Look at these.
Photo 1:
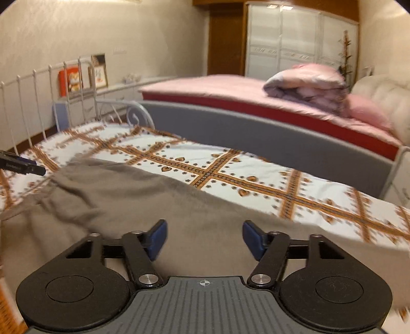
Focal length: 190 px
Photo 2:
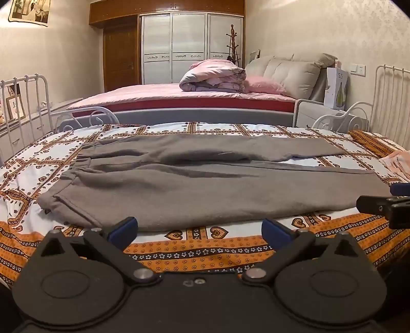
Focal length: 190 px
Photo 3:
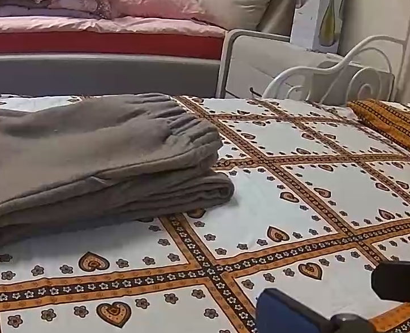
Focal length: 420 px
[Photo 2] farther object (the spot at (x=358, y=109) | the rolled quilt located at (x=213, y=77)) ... the rolled quilt located at (x=213, y=77)
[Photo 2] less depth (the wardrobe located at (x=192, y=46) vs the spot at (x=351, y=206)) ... the spot at (x=351, y=206)
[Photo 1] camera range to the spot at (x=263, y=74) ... 318.0 cm
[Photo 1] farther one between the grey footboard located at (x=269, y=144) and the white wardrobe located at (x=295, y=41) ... the white wardrobe
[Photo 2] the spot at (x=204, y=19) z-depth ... 299.9 cm
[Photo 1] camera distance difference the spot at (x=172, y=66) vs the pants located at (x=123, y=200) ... 275.8 cm
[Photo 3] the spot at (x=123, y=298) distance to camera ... 31.2 cm
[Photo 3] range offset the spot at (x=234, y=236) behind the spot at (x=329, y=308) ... 7.8 cm
